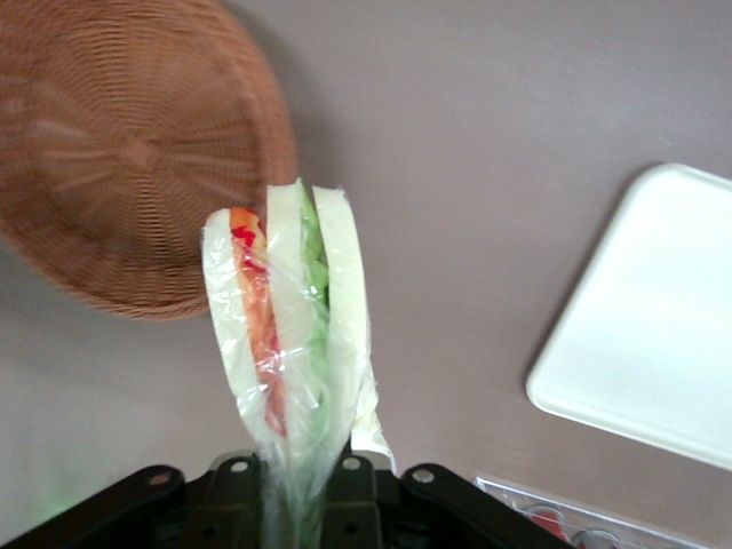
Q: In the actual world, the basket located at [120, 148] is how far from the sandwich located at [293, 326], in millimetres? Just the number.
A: 356
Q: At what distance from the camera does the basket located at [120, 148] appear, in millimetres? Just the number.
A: 398
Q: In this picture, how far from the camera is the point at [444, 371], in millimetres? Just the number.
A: 472
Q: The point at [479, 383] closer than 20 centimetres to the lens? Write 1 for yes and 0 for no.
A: 0
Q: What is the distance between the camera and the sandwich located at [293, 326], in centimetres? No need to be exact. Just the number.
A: 14
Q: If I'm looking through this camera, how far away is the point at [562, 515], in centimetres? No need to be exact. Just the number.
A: 53
